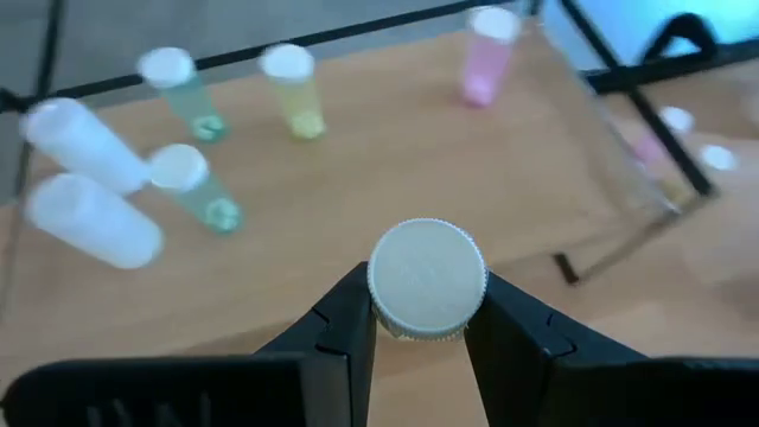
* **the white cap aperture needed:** 2.7 cm
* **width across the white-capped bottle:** 2.7 cm
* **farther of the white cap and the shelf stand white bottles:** the shelf stand white bottles
